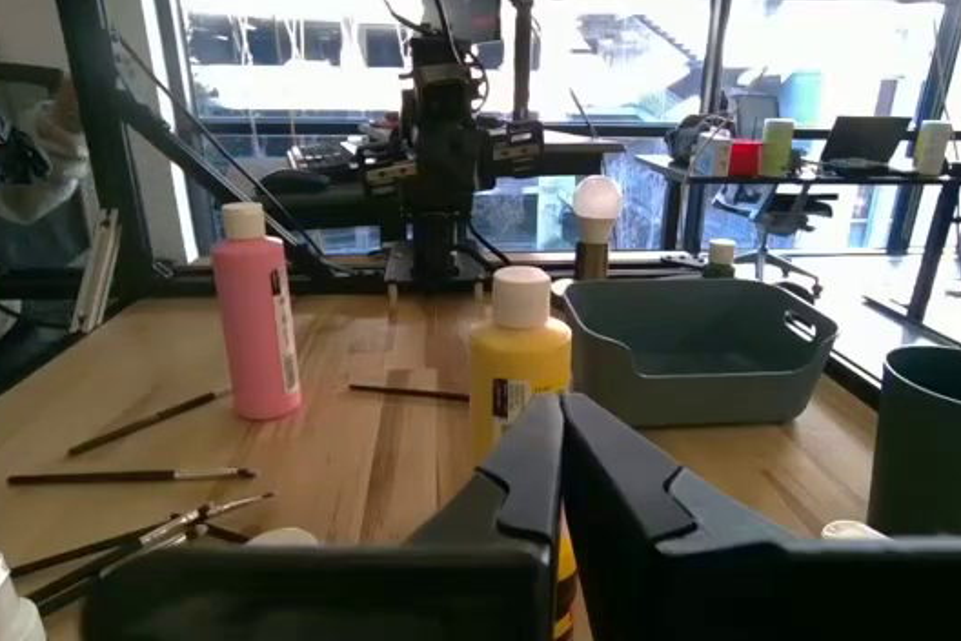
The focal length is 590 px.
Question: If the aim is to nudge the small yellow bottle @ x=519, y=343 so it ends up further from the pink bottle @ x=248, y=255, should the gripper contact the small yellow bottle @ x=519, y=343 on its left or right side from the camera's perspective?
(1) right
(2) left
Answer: 2

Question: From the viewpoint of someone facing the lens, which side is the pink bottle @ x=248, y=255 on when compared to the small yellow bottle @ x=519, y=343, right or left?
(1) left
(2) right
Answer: 2

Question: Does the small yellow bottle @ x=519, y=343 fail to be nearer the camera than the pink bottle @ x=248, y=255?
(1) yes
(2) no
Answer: 2

